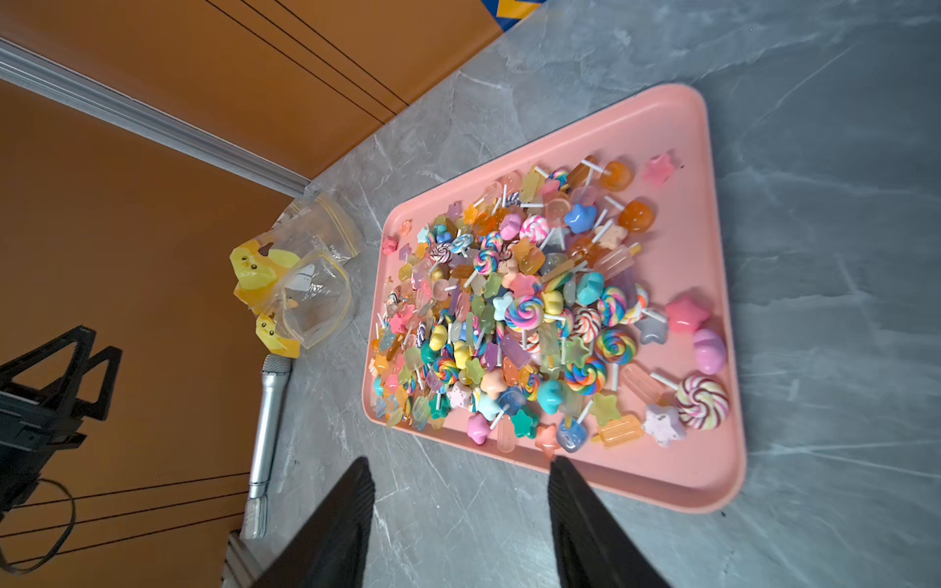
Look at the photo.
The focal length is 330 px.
Input: Give me the fingertip distance to the pink tray near (691, 476). [centimetres] Reply in plain English.
Output: Around 17.9 centimeters, I'd say.
